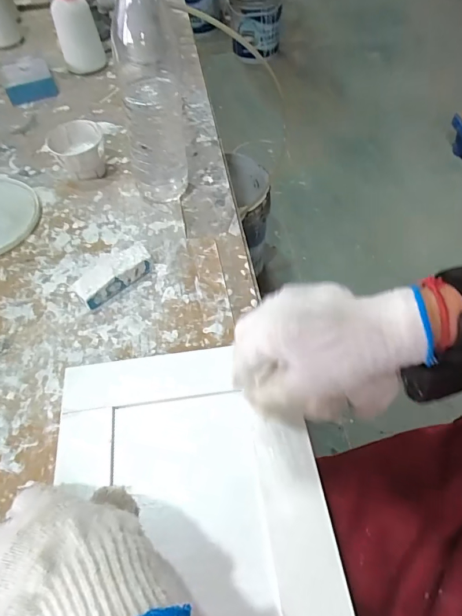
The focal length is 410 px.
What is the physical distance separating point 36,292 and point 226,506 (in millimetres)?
263

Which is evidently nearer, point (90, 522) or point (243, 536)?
point (90, 522)

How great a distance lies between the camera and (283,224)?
1.540 metres

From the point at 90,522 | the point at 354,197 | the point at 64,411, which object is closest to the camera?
the point at 90,522

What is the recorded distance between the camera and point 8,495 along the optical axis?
290 millimetres

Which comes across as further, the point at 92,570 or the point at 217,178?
the point at 217,178

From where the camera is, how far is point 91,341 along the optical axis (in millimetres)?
361

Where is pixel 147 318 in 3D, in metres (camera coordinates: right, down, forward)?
(-0.075, 0.010, 0.372)

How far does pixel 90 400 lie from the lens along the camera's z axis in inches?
12.41

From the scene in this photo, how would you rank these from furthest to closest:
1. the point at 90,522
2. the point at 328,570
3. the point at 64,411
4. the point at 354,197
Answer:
the point at 354,197 > the point at 64,411 > the point at 328,570 > the point at 90,522

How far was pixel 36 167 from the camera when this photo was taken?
518 millimetres

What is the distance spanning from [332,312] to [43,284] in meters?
0.283

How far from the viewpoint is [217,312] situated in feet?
1.228

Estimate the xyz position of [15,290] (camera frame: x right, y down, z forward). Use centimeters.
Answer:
(-20.6, -1.7, 39.7)

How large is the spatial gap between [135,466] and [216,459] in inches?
2.24

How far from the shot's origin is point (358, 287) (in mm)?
1426

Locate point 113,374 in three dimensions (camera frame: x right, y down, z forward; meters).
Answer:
(-0.093, 0.053, 0.328)

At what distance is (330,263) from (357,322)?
4.055 ft

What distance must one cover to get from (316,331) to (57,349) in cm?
22.9

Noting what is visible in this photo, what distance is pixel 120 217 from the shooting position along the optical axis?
0.450 metres

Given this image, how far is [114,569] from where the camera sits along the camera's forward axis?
172 mm
